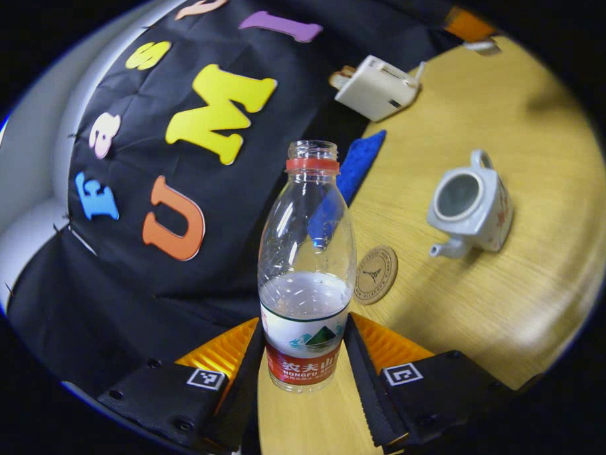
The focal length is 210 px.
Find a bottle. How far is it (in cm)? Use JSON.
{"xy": [307, 266], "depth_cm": 10.1}
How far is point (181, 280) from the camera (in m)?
0.701
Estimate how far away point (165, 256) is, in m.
0.698
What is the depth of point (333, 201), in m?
0.108
